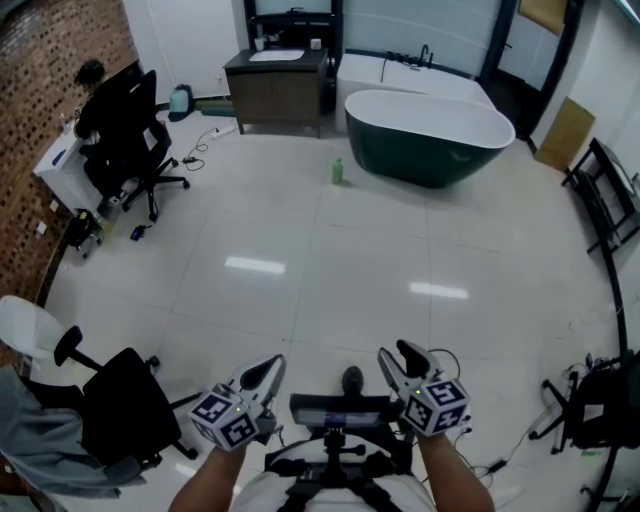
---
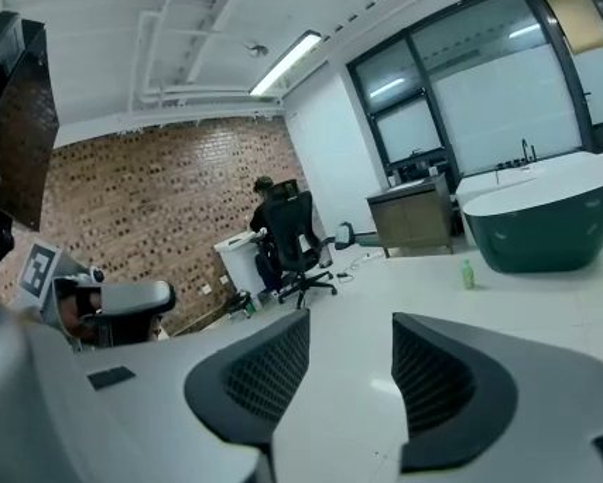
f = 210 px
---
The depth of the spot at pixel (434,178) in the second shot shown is 167 cm.
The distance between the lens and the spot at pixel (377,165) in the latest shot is 259 cm.
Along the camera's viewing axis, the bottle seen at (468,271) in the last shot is 116 cm out.
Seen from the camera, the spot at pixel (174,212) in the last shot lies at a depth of 235 cm.
